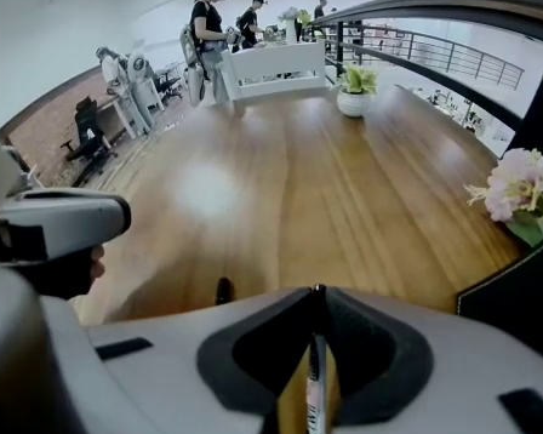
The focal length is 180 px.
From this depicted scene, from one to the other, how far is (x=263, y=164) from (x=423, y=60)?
542.7cm

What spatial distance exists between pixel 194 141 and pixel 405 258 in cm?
37.6

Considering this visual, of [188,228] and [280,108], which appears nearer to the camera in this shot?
[188,228]

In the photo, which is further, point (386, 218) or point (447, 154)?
point (447, 154)

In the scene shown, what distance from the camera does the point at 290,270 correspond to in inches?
5.77

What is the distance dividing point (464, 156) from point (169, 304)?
15.76 inches

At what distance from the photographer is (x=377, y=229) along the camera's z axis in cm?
14.5

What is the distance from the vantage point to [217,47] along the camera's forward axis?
1229 mm

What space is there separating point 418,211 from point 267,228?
150mm

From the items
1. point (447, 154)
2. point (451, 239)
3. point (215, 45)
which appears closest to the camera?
point (451, 239)

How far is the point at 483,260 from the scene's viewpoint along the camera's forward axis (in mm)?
93

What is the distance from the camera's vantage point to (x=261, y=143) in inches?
10.67

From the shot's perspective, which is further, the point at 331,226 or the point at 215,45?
the point at 215,45

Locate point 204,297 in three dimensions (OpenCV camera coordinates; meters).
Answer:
(-0.058, 0.067, 0.151)

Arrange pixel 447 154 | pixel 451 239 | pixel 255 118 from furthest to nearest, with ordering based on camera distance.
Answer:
pixel 255 118
pixel 447 154
pixel 451 239

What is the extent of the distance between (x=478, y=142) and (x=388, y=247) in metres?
0.293

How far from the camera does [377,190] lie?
16.8 cm

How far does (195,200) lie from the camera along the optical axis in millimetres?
225

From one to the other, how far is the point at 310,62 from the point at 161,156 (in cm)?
57.4

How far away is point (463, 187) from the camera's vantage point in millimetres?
137

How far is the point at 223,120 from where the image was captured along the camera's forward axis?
367mm

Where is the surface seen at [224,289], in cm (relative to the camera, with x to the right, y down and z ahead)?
(-3.9, 5.8, 14.9)

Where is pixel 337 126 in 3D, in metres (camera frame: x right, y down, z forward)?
(0.103, -0.148, 0.262)
